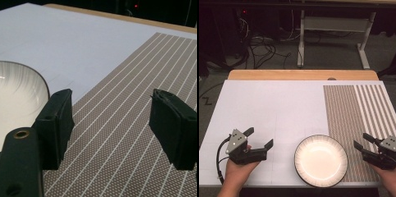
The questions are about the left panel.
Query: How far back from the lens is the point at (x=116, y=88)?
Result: Around 246 millimeters.
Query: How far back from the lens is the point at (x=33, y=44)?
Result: Around 366 millimeters.
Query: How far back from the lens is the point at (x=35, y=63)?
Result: Around 306 millimeters.
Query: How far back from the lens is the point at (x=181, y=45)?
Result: Around 337 millimeters.
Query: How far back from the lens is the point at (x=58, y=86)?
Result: Around 254 millimeters.
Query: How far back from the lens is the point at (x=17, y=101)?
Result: Around 209 millimeters.
